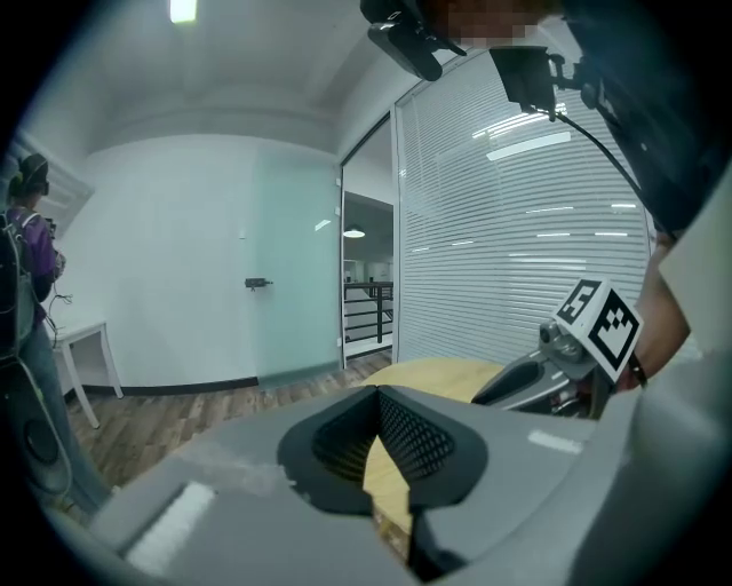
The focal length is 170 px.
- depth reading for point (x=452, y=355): 0.75 m.
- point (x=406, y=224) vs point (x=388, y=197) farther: Point (x=388, y=197).
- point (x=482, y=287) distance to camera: 0.64 m.
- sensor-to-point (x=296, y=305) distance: 1.51 m.
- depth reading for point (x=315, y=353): 1.64 m.
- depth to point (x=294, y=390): 1.40 m.
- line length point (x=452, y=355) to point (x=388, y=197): 2.13 m.
